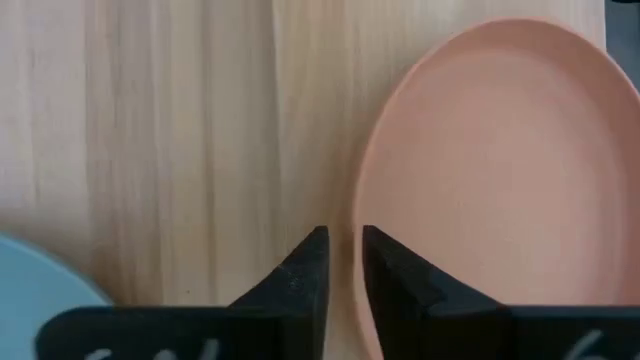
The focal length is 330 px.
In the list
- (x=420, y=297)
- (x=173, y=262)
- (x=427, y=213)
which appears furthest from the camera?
(x=427, y=213)

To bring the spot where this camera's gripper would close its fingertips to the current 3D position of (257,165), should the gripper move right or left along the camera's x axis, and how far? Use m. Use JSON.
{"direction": "left", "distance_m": 0.035}

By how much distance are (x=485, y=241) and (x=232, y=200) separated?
12.2cm

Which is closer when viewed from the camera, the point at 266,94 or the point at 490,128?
the point at 266,94

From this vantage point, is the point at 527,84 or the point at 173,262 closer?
the point at 173,262

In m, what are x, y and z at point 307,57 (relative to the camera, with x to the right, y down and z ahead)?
(-0.005, -0.051, 0.134)

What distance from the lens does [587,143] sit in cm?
16.6

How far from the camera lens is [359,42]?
0.141m

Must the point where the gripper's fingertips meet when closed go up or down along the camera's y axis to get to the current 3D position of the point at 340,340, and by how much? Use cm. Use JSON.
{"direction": "down", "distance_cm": 4.7}

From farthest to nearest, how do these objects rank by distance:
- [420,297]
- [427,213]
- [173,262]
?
1. [427,213]
2. [173,262]
3. [420,297]

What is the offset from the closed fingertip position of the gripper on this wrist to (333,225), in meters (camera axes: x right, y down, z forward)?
(-0.005, -0.001, 0.025)

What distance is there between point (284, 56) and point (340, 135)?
3.9 cm

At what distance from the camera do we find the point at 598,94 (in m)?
0.156

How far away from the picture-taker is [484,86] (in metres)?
0.153

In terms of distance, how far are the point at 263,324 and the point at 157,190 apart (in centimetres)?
9.9

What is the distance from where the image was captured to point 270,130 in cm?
13.0

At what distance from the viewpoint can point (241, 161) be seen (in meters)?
0.127

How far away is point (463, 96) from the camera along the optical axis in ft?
0.495

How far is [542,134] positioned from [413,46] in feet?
0.266

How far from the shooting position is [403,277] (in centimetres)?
7.0

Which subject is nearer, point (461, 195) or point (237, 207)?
point (237, 207)

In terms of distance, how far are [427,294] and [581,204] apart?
0.524 ft

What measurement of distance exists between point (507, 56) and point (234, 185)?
135 mm

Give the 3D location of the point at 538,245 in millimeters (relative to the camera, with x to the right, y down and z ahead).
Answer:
(113, 33, 167)

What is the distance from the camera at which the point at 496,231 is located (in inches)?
6.32

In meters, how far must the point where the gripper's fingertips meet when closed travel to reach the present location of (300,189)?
0.034

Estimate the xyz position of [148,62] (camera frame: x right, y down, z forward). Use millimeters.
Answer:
(-63, -44, 119)
